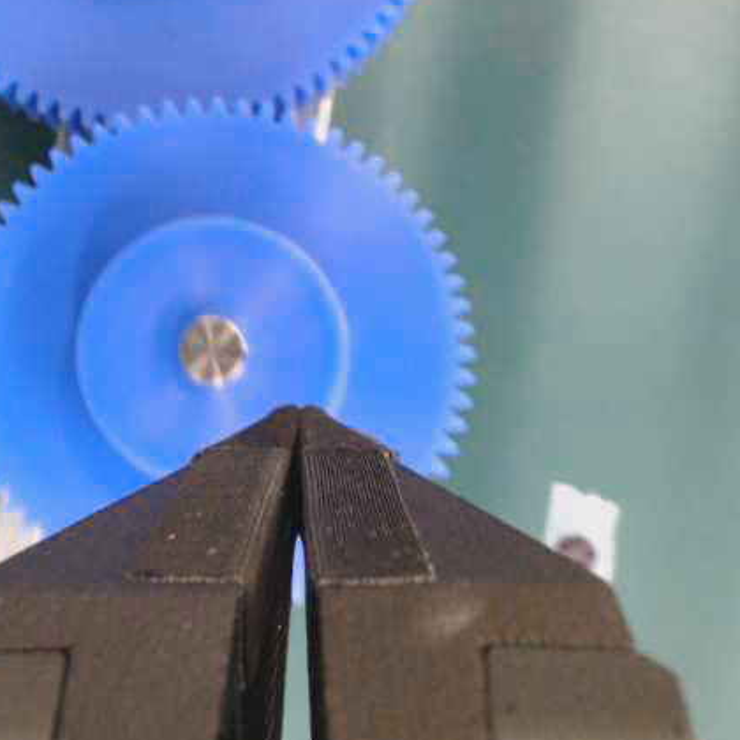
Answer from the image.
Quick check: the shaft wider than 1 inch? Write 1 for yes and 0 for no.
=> 0
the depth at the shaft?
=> 8.0 inches
